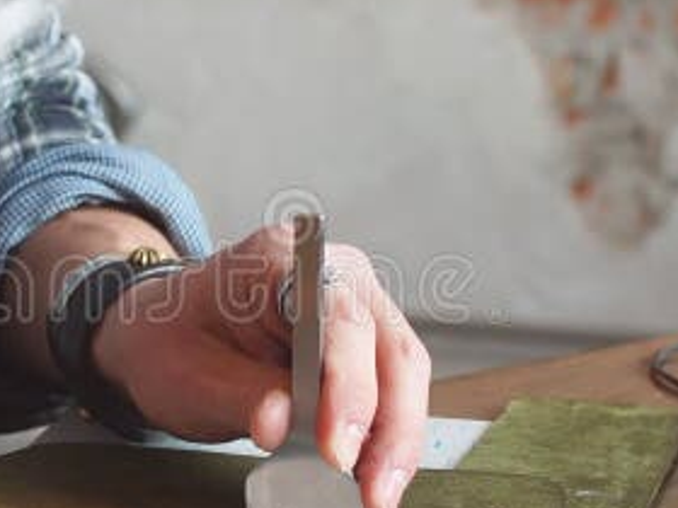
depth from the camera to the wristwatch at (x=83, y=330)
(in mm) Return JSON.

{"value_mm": 1066}

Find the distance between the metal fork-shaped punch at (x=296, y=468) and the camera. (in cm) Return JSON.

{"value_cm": 91.9}

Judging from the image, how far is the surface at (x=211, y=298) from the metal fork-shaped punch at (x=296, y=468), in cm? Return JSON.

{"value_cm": 10.9}

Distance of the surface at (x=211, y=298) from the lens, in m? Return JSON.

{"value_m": 1.009}

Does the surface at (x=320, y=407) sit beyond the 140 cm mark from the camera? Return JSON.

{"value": false}

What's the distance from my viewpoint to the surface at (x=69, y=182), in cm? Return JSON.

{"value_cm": 114.3}

